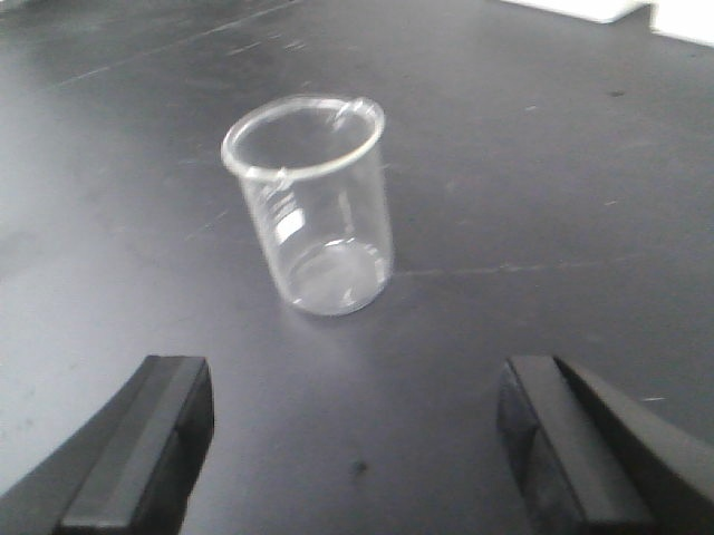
The surface at x=213, y=99 lies at roughly 16.4 in from the camera.
The photo places the surface at x=208, y=350 at a depth of 9.0 in.
Out of the surface at x=225, y=503 and the surface at x=626, y=166, closest to the camera is the surface at x=225, y=503.
